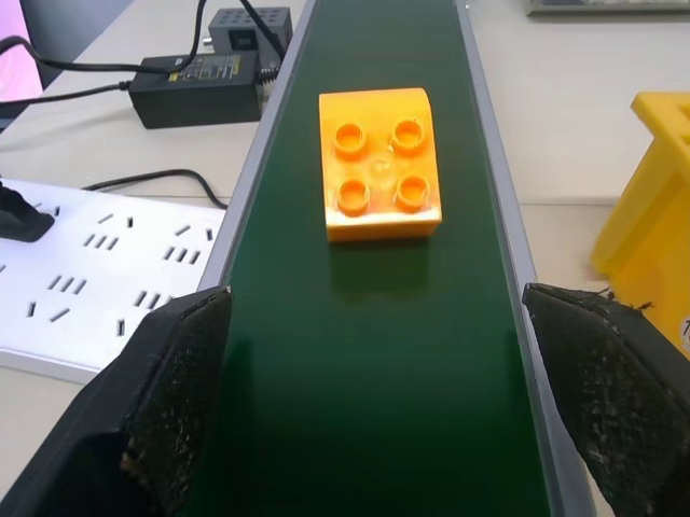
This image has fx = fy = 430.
farther from viewpoint the block at (380, 164) vs the point at (451, 470) ... block at (380, 164)
the conveyor at (377, 354) camera distance (inches) ... 4.1
the point at (367, 260) depth (inches) ... 4.9
farther from camera (the point at (252, 79) vs the point at (398, 338)) ... point at (252, 79)
